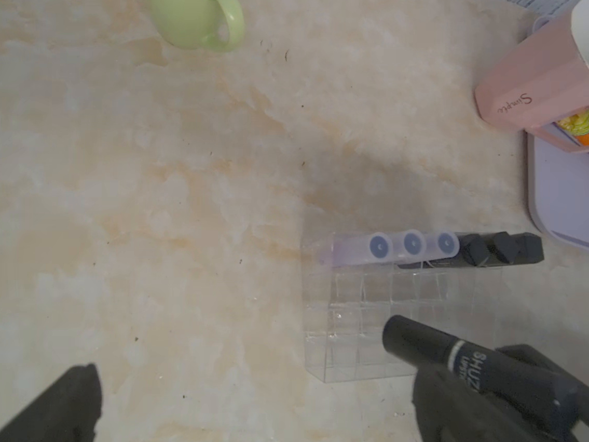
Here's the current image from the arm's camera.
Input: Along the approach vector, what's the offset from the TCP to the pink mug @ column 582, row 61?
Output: 220mm
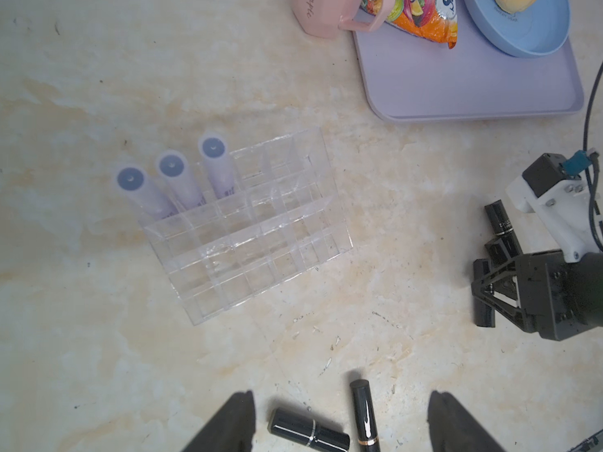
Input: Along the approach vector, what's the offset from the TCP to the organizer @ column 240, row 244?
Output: 168mm
